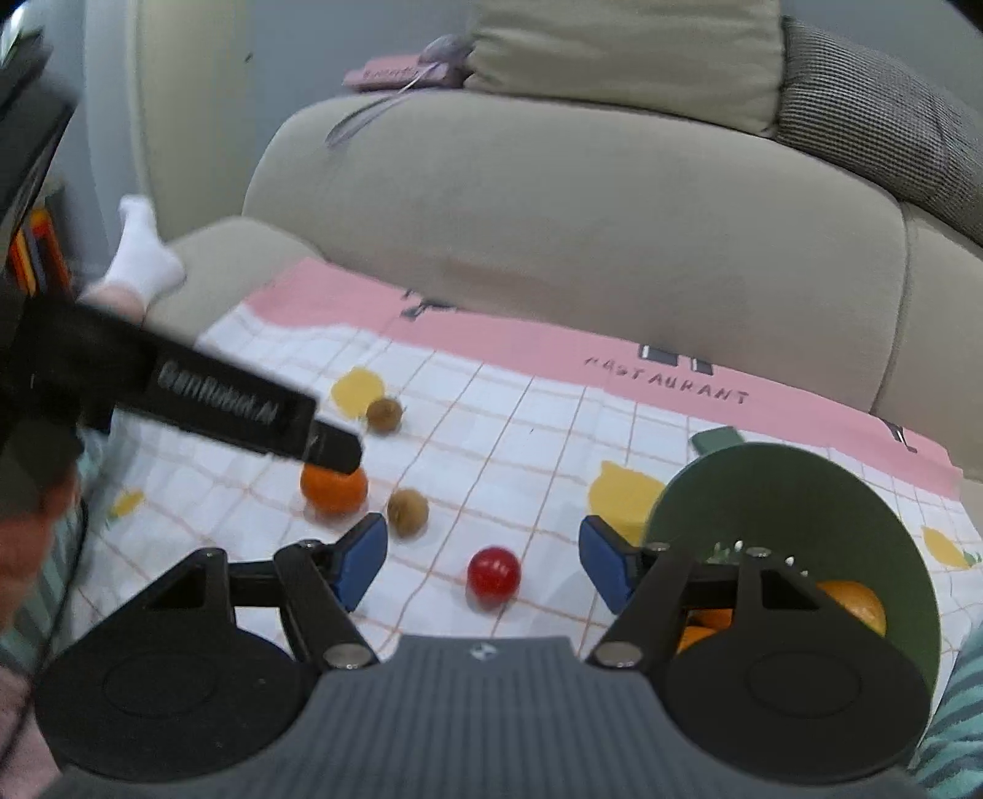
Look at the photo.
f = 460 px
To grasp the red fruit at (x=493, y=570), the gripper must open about 2.8 centimetres.
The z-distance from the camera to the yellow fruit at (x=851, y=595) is 17.8 centimetres.
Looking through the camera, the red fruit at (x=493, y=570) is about 23.5 centimetres away.
